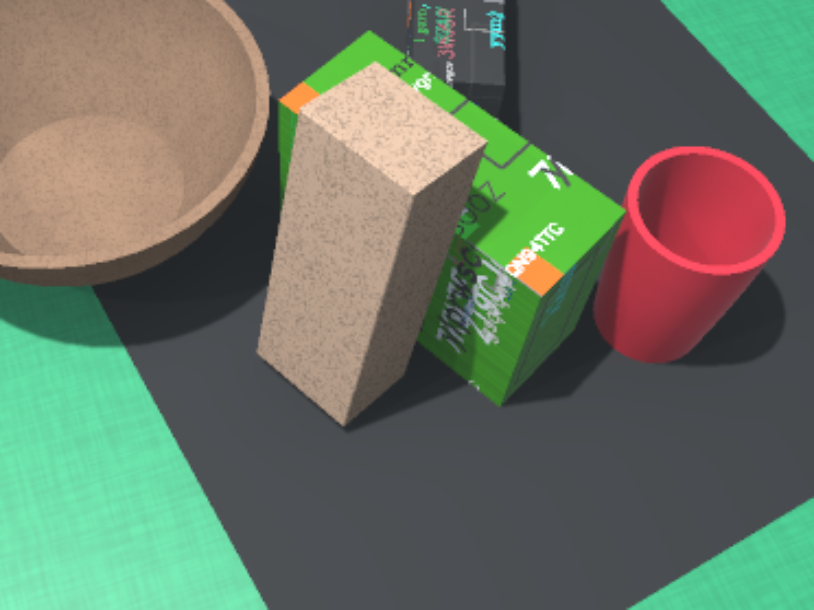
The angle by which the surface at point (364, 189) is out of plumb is 11°.
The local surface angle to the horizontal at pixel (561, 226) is 0°.
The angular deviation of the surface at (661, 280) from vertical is 3°.
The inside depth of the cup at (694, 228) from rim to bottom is 6.7 centimetres.
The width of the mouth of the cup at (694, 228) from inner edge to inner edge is 4.9 centimetres.
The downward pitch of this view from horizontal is 58°.
